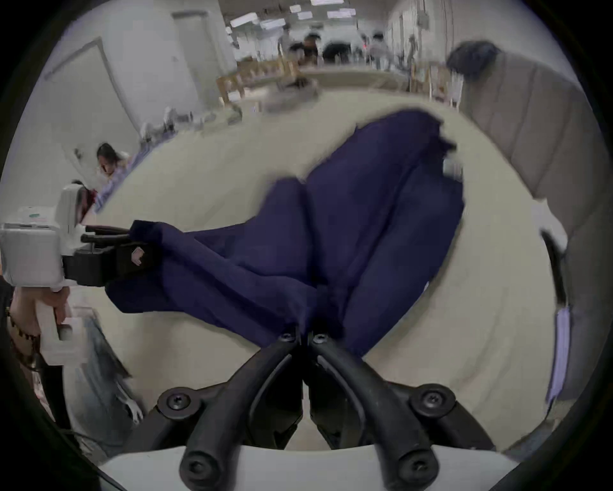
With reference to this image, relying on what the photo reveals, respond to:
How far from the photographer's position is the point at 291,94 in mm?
509

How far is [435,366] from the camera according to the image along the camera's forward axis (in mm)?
113

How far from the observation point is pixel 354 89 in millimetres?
506

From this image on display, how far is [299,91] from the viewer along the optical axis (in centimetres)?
52.2
